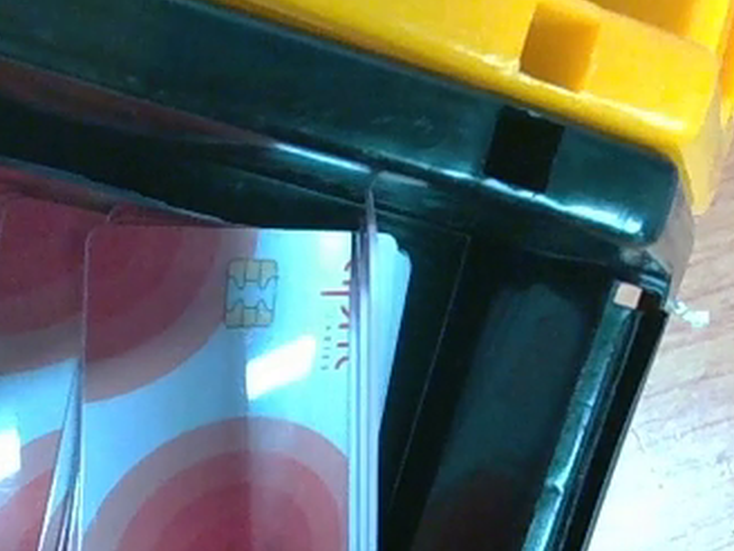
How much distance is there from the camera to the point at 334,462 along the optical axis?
148 mm

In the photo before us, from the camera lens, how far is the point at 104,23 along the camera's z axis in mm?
74

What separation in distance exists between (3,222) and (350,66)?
0.241 feet

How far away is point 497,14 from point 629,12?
62mm

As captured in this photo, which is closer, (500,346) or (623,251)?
(623,251)

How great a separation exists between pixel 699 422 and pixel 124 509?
0.123 meters

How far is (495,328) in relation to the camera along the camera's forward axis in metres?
0.148

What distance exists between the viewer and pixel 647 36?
0.280ft

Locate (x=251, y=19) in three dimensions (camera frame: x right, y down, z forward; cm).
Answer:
(-1.0, -2.2, 7.7)

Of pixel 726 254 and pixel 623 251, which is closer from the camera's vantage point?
pixel 623 251

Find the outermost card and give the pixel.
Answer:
[365,458]

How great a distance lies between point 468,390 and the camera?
0.150 m

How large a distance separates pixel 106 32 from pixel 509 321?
8.8 centimetres

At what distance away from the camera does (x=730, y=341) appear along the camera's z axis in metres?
0.190

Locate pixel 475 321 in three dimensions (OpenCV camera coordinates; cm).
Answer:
(1.9, 0.8, 15.2)

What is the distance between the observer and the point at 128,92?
0.076 m

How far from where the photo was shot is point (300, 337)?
14.5 cm

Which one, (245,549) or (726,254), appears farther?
(726,254)
